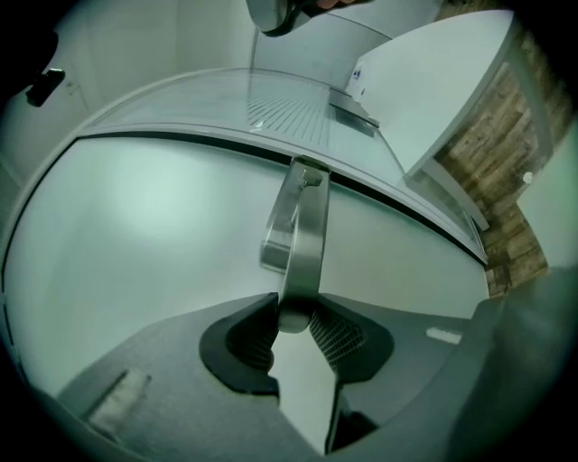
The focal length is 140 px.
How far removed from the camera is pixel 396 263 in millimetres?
182

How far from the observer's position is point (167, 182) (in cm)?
15.7

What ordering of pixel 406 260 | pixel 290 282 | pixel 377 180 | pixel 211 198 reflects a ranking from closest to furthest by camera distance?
pixel 290 282
pixel 211 198
pixel 406 260
pixel 377 180

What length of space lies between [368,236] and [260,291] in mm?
172

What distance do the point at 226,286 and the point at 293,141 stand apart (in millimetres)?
259

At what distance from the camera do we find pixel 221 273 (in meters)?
0.125

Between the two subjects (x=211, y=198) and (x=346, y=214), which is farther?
(x=346, y=214)

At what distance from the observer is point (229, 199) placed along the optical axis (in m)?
0.169

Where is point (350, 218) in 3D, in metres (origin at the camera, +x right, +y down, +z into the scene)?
(0.095, -0.016, 0.202)

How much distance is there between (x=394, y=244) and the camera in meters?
0.201

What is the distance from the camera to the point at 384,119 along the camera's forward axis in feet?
1.331

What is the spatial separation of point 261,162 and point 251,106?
30.5 centimetres

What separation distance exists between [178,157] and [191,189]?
9.9 cm

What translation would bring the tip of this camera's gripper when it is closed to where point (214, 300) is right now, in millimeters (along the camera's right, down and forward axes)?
(-80, 14, 2)

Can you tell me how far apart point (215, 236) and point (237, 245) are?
28mm

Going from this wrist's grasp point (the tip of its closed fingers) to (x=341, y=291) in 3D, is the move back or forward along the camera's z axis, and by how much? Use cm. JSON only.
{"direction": "forward", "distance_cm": 3.4}

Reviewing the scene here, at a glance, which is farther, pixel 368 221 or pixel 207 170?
pixel 368 221

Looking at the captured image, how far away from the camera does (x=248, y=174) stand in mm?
199

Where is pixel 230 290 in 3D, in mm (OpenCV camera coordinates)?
(-58, 59, 120)

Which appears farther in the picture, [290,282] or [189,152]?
[189,152]

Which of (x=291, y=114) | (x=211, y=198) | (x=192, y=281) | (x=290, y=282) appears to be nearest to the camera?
(x=290, y=282)

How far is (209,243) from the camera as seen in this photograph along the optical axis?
136mm

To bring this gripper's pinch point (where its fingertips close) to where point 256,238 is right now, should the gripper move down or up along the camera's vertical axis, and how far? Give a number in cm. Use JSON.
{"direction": "up", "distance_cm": 4.3}

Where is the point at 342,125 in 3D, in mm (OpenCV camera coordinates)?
(198, -392, 423)

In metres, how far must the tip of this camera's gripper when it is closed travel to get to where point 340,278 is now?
0.067

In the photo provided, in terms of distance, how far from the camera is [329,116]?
1.452ft

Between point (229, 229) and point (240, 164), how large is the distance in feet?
0.404
